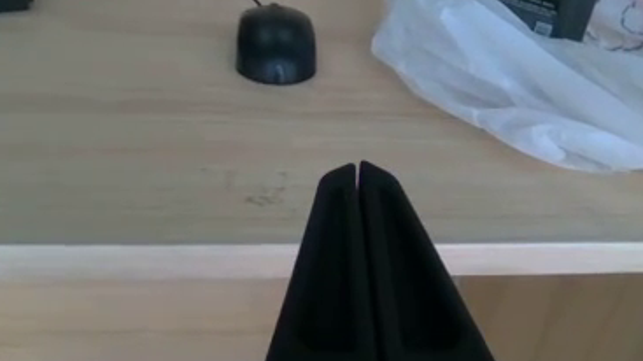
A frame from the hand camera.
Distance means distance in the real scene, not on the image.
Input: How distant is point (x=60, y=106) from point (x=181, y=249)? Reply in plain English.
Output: Approximately 13.4 cm.
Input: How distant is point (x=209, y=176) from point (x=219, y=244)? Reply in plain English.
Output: Approximately 4.7 cm.
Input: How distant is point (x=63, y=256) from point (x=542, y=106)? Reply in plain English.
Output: Approximately 23.7 cm.
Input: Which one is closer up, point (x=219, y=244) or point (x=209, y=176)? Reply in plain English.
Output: Pretty sure it's point (x=219, y=244).
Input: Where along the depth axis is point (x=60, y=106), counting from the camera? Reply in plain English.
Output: 30.4 cm or so.
